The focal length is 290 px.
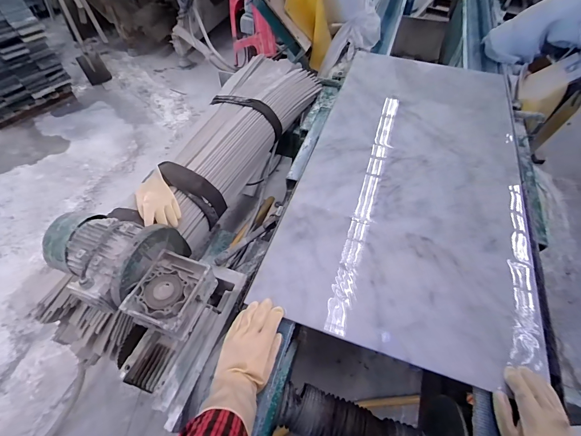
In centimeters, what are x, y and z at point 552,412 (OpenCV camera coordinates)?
(42.5, 31.5, 47.6)

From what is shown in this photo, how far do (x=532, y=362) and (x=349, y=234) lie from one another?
42.1cm

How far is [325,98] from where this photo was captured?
47.79 inches

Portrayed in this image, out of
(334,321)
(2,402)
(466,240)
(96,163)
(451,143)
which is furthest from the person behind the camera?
(96,163)

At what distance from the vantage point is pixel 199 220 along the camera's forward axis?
0.92m

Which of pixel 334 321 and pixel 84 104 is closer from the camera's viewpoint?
pixel 334 321

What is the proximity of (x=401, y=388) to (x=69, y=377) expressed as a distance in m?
1.33

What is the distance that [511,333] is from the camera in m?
0.58

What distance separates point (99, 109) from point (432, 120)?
7.671ft

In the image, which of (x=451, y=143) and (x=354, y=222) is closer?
(x=354, y=222)

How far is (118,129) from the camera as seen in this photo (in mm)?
2123

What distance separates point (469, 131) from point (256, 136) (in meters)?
0.72

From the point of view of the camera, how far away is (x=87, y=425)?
1087 mm

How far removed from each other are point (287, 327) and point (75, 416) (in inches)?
42.33

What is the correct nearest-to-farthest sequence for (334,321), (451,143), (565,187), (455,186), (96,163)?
1. (334,321)
2. (455,186)
3. (451,143)
4. (96,163)
5. (565,187)

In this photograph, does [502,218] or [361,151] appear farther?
[361,151]

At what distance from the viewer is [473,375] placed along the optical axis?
54.8 cm

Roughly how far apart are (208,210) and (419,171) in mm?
653

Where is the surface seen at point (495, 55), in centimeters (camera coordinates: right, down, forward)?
(91.8, -72.7, 131.2)

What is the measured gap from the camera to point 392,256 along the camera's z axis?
692 millimetres

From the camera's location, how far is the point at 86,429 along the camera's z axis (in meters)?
1.08

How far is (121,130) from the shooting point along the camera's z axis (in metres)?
2.11

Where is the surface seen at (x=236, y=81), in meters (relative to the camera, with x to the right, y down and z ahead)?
(-0.217, -0.544, 1.171)
